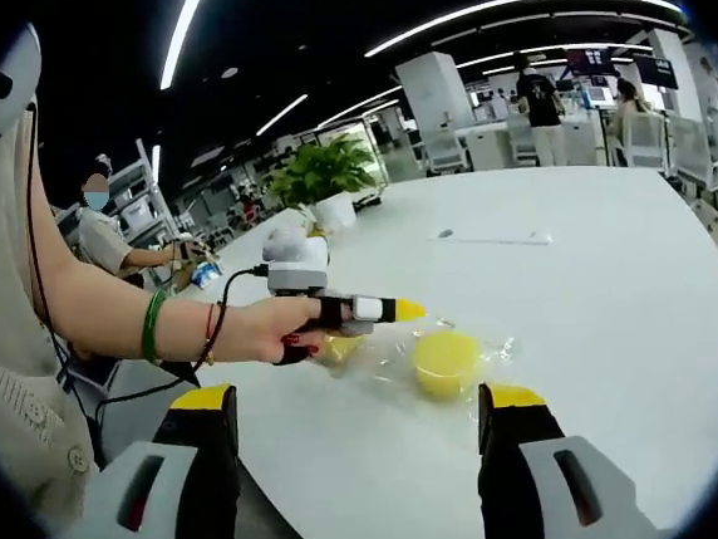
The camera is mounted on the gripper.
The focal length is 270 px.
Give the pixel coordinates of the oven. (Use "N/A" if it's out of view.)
N/A
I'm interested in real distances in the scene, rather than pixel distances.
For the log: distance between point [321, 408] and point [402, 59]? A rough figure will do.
About 586 cm
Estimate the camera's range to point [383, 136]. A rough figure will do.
About 507 cm
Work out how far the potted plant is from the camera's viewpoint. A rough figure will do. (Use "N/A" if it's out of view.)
About 82 cm
